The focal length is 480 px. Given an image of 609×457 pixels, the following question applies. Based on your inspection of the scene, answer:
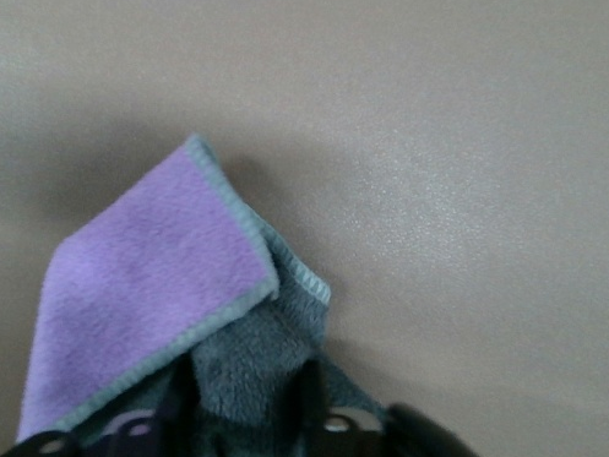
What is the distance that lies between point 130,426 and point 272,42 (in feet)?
0.407

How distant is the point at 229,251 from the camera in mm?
127

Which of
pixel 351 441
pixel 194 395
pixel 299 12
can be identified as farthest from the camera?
pixel 299 12

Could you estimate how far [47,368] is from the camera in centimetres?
12.3

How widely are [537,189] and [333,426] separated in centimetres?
11.1

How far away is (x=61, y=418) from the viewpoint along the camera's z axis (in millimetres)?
118

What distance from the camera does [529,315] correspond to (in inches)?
6.83

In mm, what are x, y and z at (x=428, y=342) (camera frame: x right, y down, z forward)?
(44, 40, 172)

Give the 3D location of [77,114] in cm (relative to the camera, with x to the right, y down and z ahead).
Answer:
(-7.7, -3.9, 15.5)

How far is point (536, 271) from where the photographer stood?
172mm

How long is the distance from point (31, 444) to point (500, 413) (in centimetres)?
15.1

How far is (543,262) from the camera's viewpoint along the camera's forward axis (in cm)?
17.2

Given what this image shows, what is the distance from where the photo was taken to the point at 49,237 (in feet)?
0.522

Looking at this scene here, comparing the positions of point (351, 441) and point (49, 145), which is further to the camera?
point (49, 145)

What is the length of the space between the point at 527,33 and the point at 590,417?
0.139m

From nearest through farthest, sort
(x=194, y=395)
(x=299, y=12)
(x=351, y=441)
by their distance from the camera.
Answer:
(x=351, y=441), (x=194, y=395), (x=299, y=12)

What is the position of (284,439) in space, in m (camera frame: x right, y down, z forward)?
(-0.005, 0.056, 0.127)

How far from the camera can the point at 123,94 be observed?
156 millimetres

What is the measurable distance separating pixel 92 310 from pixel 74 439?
32 millimetres

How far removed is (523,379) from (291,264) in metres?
0.098

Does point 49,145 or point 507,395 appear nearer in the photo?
point 49,145

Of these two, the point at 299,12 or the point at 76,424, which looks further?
the point at 299,12

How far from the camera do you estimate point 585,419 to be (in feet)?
0.586
